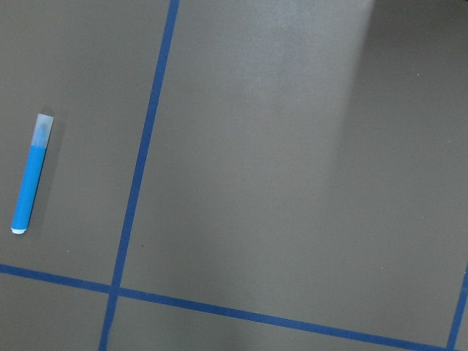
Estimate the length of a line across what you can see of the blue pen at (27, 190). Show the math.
Physical size ≈ 13.1 cm
Opposite edges: (17, 233), (45, 116)
Size in the image = √((45 − 17)² + (233 − 116)²) = 120 px
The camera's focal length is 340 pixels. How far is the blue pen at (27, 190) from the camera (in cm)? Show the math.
Depth = focal length × physical size ÷ size in the image = 340 × 13.1 ÷ 120 = 37.1 cm
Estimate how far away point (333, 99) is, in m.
0.38
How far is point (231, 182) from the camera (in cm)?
38.1
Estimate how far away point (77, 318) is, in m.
0.39
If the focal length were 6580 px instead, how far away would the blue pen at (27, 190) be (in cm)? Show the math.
Depth = focal length × physical size ÷ size in the image = 6580 × 13.1 ÷ 120 = 718.3 cm
